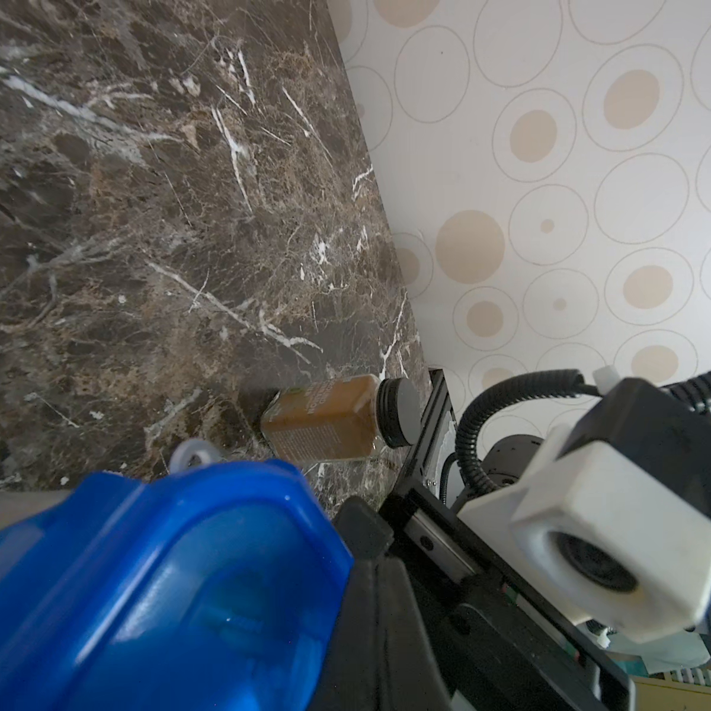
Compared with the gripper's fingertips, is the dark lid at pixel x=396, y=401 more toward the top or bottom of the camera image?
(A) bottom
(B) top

B

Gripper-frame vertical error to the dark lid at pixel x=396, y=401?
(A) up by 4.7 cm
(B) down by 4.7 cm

B

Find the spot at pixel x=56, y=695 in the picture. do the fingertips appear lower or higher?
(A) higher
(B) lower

A

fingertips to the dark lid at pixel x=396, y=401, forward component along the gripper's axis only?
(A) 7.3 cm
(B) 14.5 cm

B

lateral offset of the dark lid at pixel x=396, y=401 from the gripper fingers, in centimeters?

right by 1.5 cm

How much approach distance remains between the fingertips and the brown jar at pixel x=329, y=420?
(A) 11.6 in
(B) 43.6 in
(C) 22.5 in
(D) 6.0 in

D

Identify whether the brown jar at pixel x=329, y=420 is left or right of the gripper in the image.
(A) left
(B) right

A

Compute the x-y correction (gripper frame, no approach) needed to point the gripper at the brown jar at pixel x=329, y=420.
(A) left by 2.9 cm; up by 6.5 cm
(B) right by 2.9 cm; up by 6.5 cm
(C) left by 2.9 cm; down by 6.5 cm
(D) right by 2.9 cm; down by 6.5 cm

C

